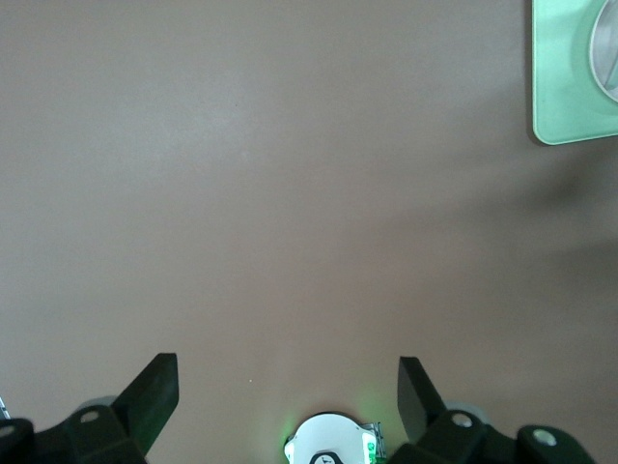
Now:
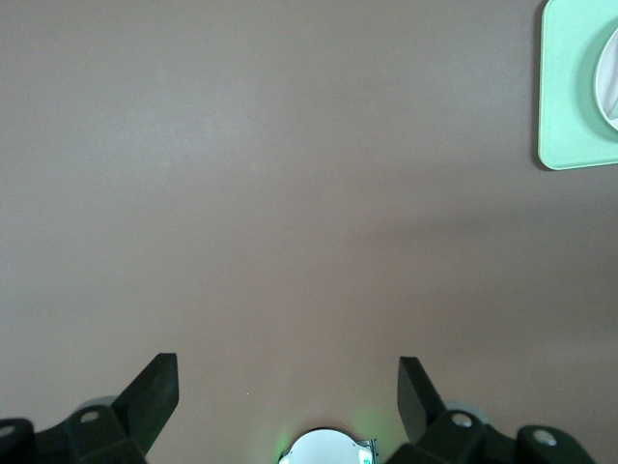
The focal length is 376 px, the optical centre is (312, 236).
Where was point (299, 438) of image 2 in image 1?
[304, 422]
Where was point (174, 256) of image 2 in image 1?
[171, 248]
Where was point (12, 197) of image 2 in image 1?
[11, 196]
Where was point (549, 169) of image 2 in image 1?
[545, 144]
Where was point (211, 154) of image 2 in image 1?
[202, 144]
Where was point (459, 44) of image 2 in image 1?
[446, 20]
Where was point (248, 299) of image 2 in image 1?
[246, 287]
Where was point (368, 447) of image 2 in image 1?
[372, 430]
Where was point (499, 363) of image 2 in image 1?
[501, 344]
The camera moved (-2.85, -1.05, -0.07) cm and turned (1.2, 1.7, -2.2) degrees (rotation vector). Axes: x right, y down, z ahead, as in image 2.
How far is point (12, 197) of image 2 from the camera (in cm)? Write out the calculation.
Same point in image 1: (11, 196)
Lens distortion: small
Without the rotation = (11, 196) rotated by (-1.2, -1.7, 2.2) degrees = (-5, 191)
Parallax in x = -5 - 12 = -17 px
Pixels from centre = -5 - 312 = -317 px
Depth = (focal length · move right - pixels from centre · move ahead) / parallax = (376 · (-2.85) - (-317) · (-0.07)) / (-17) = (-1071.6 - 22.19) / (-17) = -1093.79 / (-17) = 64.3 cm
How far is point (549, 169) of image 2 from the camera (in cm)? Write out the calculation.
Same point in image 1: (545, 144)
Lens distortion: small
Without the rotation = (545, 144) rotated by (-1.2, -1.7, 2.2) degrees = (532, 162)
Parallax in x = 532 - 549 = -17 px
Pixels from centre = 532 - 312 = 220 px
Depth = (focal length · move right - pixels from centre · move ahead) / parallax = (376 · (-2.85) - 220 · (-0.07)) / (-17) = (-1071.6 - (-15.4)) / (-17) = -1056.2 / (-17) = 62.1 cm
